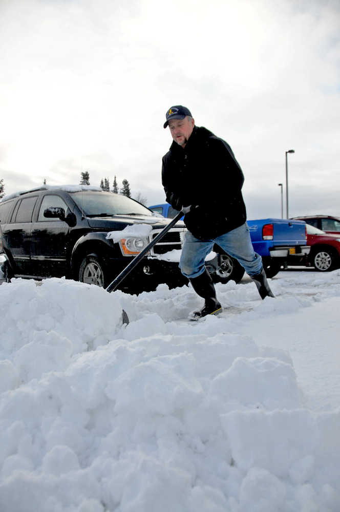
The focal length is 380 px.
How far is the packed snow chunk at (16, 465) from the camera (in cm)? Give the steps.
Edges: (0, 466), (32, 466)
True size ≈ 10.0 cm
Size in pixels = 32 − 0 = 32 px
Depth = focal length × true size ÷ size in pixels = 380 × 10.0 ÷ 32 = 118.8 cm
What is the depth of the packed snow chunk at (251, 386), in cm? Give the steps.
Edges: (213, 382), (300, 390)
True size ≈ 34.3 cm
Size in pixels = √((300 − 213)² + (390 − 382)²) = 87 px
Depth = focal length × true size ÷ size in pixels = 380 × 34.3 ÷ 87 = 149.8 cm
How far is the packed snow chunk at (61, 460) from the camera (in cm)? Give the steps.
Edges: (42, 466), (80, 466)
True size ≈ 12.0 cm
Size in pixels = 80 − 42 = 38 px
Depth = focal length × true size ÷ size in pixels = 380 × 12.0 ÷ 38 = 120.0 cm
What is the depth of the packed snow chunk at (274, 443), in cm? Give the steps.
Edges: (227, 441), (316, 441)
True size ≈ 29.7 cm
Size in pixels = 316 − 227 = 89 px
Depth = focal length × true size ÷ size in pixels = 380 × 29.7 ÷ 89 = 126.8 cm
